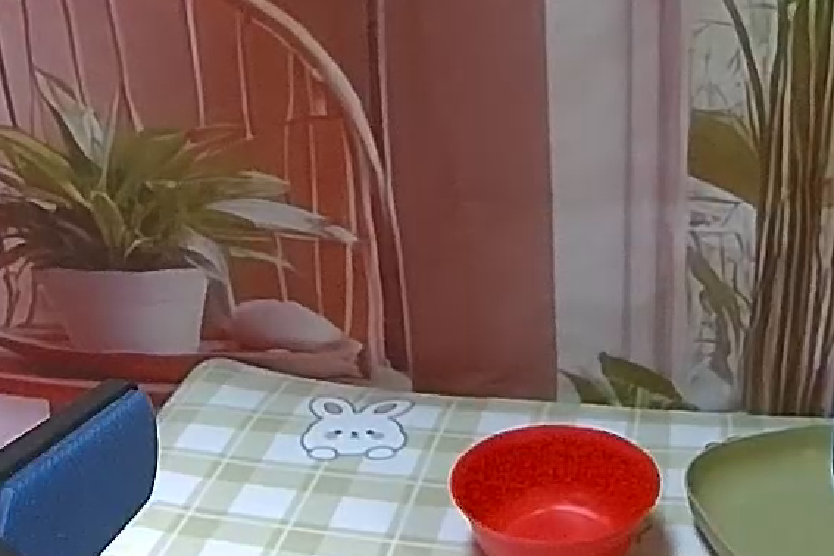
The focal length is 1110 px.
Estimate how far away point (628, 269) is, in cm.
72.8
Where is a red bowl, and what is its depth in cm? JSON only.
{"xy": [556, 502], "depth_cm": 59.9}
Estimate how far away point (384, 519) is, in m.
0.599
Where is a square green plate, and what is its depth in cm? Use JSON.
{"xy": [770, 517], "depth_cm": 58.3}
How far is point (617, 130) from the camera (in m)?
0.690
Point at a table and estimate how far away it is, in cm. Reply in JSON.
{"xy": [365, 553], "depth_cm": 57.0}
